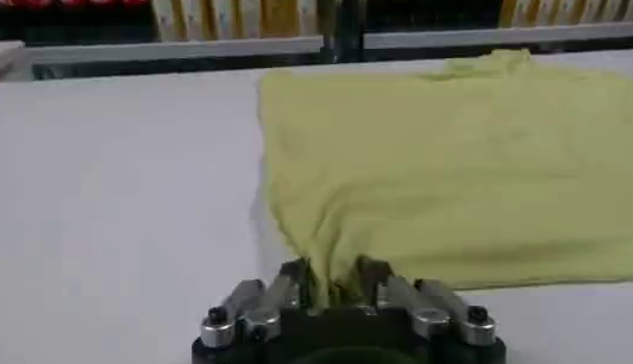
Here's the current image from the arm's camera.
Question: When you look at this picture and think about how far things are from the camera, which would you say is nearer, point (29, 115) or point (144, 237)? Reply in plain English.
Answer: In this photo, of point (29, 115) and point (144, 237), the one closer to the camera is point (144, 237).

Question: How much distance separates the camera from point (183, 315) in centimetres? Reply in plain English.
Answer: The camera sees point (183, 315) at a depth of 19.1 centimetres.

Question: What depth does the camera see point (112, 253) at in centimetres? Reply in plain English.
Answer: The depth of point (112, 253) is 22.4 centimetres.

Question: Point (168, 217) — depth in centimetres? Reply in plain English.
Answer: The z-distance from the camera to point (168, 217) is 25.2 centimetres.

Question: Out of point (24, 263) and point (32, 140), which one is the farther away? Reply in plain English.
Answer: As for point (24, 263) and point (32, 140), the farther away is point (32, 140).

